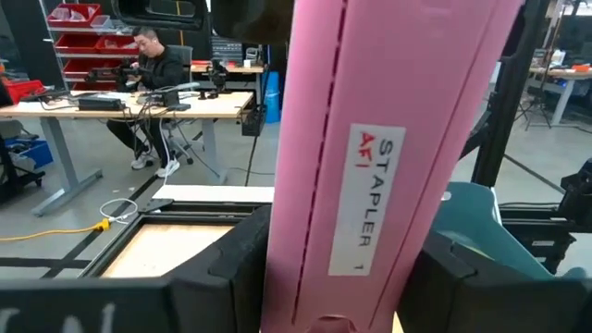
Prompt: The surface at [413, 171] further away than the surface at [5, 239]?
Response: Nope

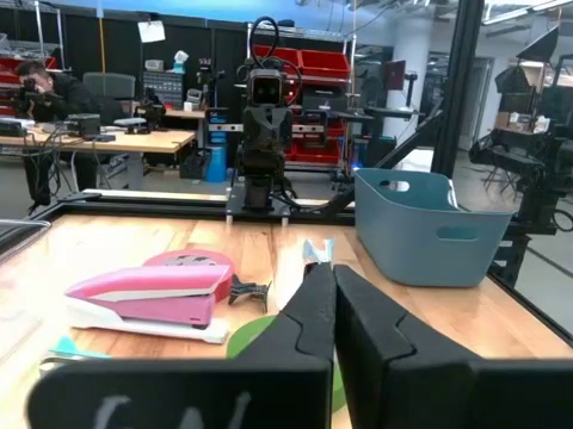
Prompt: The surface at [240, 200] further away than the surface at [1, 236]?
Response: Yep

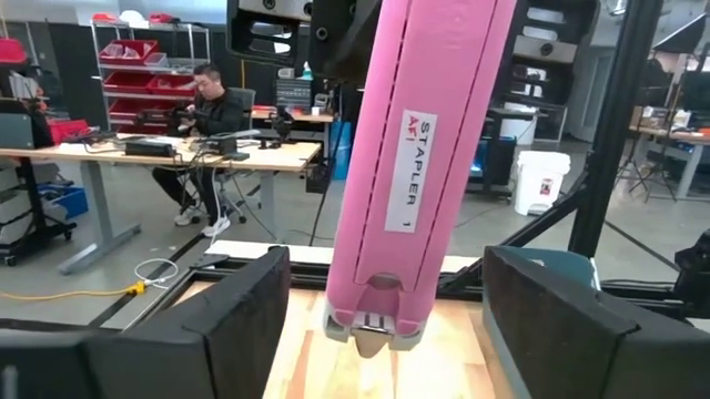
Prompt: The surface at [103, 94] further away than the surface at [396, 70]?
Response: Yep

